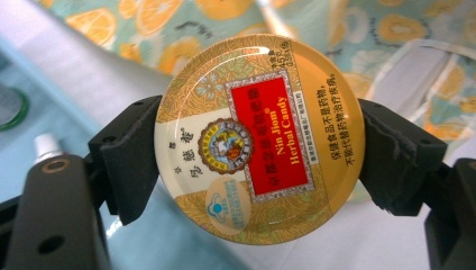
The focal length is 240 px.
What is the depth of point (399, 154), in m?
0.063
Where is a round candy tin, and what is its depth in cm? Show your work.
Position in the image: (259, 123)
Opposite edges: (155, 139), (363, 139)
Size in the image = 363 - 155 = 208 px
Actual size ≈ 6.4 cm
Depth = focal length × actual size / size in the image = 240 × 6.4 / 208 = 7.4 cm
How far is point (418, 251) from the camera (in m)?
0.207
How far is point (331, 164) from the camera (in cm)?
7.4
